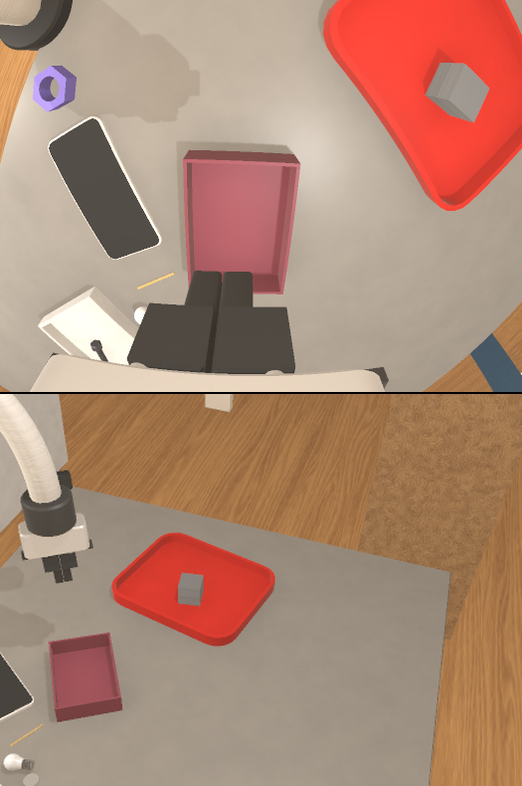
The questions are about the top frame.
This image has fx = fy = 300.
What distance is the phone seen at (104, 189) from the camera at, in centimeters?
27.5 centimeters.
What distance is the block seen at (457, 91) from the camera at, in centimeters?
22.5 centimeters.
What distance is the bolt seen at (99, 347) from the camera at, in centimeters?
35.5 centimeters.
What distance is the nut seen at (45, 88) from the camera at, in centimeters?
22.9 centimeters.
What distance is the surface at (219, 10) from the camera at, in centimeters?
22.9 centimeters.
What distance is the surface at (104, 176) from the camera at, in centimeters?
27.0 centimeters.
